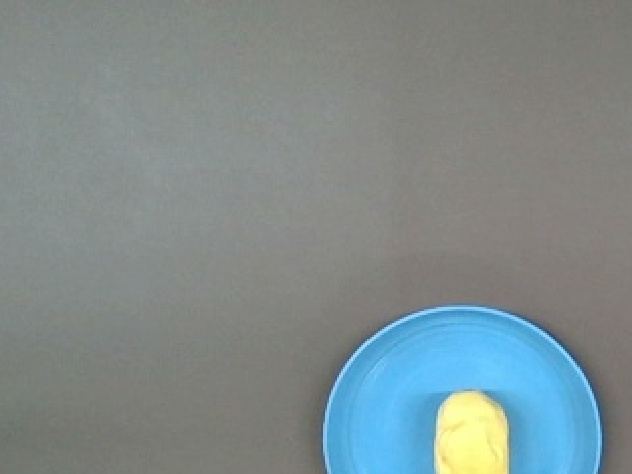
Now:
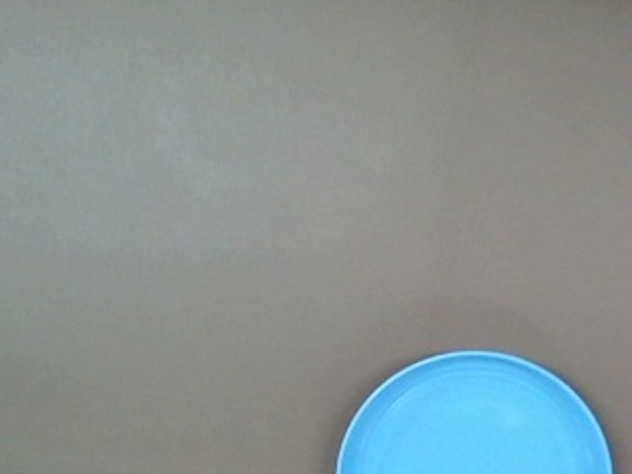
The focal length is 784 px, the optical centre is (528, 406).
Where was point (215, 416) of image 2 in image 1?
[197, 401]
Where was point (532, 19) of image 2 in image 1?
out of view
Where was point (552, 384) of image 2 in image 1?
[527, 331]
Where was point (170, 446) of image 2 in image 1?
[157, 436]
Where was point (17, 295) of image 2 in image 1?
out of view
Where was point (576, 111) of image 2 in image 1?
[519, 49]
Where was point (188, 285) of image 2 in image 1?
[154, 273]
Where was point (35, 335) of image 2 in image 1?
[11, 341]
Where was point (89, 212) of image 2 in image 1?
[47, 212]
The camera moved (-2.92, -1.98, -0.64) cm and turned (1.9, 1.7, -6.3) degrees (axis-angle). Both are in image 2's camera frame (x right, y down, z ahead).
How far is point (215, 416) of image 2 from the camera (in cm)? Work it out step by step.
Same point in image 1: (197, 401)
Lens distortion: small
With the camera's turn undone = (197, 401) rotated by (-1.9, -1.7, 6.3) degrees = (171, 389)
Disparity in x = 171 - 215 = -44 px
Pixels from centre = 171 - 528 = -357 px
Depth = (focal length * move right - pixels from centre * move ahead) / disparity = (784 * (-2.92) - (-357) * (-0.64)) / (-44) = (-2289.28 - 228.48) / (-44) = -2517.76 / (-44) = 57.2 cm
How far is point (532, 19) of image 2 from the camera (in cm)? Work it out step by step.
Same point in image 1: out of view, so can't triangulate
Estimated depth ≈ 52.6 cm
